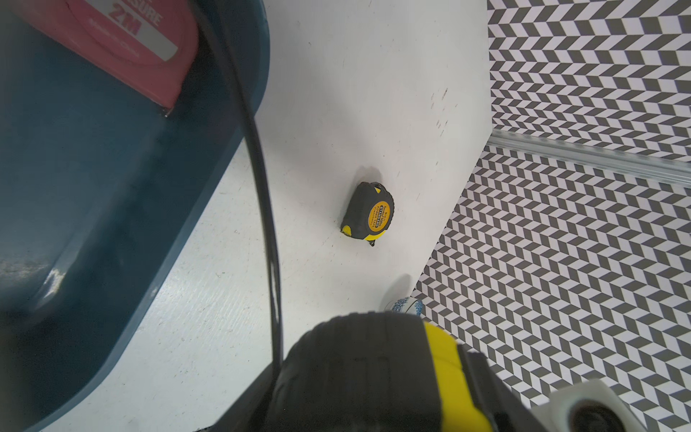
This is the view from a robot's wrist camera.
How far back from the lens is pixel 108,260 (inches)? 6.4
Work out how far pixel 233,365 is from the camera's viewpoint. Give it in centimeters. 29.9
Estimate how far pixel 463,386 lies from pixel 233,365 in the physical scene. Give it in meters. 0.323
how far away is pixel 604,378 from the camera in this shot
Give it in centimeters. 53.4
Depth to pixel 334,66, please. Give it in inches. 10.3
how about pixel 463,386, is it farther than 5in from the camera no
